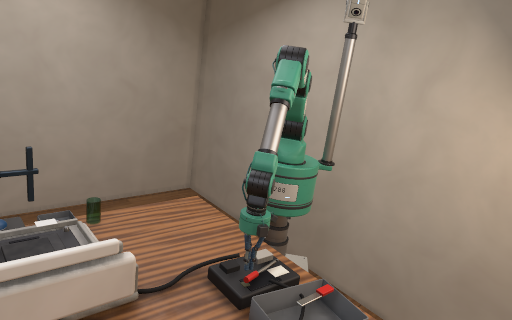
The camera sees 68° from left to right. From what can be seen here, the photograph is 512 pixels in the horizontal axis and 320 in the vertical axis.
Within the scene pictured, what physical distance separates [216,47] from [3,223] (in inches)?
99.50

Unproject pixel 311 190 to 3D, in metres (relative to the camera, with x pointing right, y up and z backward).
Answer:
(0.283, -0.156, -1.949)

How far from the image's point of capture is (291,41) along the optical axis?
2848 millimetres

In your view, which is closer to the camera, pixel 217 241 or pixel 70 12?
pixel 217 241

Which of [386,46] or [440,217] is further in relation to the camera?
[386,46]

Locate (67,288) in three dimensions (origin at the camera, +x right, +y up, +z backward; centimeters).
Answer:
(-52.1, -35.5, -105.5)

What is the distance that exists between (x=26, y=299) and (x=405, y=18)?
7.223ft

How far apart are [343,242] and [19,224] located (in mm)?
1935

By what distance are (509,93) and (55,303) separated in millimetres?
2046

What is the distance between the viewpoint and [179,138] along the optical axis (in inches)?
153.08

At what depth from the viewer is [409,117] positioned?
7.235 feet

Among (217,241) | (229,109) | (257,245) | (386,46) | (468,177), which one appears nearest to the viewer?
(257,245)

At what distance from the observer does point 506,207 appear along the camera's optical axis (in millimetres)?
1870

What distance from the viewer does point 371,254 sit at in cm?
248.0

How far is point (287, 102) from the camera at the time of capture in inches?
51.07

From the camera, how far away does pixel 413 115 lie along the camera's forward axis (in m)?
2.19

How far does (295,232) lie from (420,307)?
103.4 centimetres

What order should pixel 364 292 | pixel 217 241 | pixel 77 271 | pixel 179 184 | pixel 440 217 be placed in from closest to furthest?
pixel 77 271
pixel 217 241
pixel 440 217
pixel 364 292
pixel 179 184

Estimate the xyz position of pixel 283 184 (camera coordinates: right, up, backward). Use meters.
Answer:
(0.134, -0.120, -1.864)

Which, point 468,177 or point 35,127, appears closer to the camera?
point 468,177

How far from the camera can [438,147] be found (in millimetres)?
2095

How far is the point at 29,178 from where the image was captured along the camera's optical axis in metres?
1.52

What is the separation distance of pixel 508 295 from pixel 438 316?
415mm
